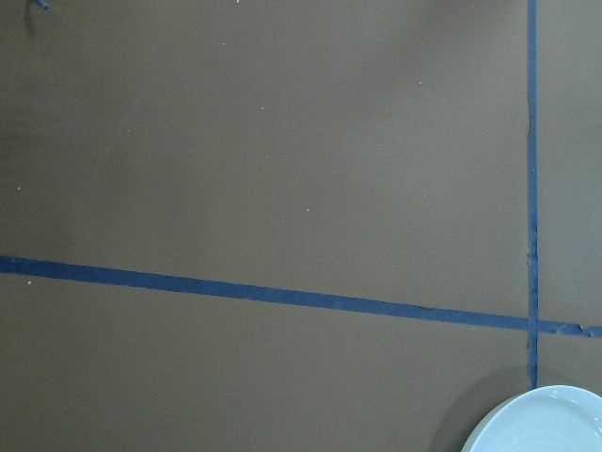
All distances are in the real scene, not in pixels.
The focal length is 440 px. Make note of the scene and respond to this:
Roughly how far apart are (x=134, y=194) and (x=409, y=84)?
0.227 meters

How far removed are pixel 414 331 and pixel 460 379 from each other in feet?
0.169

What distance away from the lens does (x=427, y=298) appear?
328 millimetres

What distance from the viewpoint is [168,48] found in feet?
0.993

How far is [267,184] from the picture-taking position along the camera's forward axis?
307mm

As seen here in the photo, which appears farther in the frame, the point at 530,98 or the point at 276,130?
the point at 530,98

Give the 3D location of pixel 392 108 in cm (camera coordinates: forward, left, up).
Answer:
(34.3, -7.2, 9.4)

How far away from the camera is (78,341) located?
0.857ft

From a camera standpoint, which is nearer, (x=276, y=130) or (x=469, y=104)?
(x=276, y=130)

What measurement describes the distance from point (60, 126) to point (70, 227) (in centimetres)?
6.5

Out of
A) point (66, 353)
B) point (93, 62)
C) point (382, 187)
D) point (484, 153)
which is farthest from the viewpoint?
point (484, 153)

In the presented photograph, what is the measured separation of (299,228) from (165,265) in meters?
0.093

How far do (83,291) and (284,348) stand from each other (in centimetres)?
13.1

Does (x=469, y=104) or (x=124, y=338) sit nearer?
(x=124, y=338)

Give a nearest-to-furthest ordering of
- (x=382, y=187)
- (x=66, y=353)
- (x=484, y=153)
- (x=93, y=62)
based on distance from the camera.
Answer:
(x=66, y=353)
(x=93, y=62)
(x=382, y=187)
(x=484, y=153)

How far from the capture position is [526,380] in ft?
1.118

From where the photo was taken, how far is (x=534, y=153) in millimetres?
376

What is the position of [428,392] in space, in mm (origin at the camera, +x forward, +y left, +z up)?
(317, -92, -119)

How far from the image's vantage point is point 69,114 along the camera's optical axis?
279 mm

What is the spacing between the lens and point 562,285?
36.3 cm

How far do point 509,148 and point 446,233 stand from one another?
0.099m

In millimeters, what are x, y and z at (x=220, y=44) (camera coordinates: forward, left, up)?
(313, 58, 131)

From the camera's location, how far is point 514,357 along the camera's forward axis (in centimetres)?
34.1
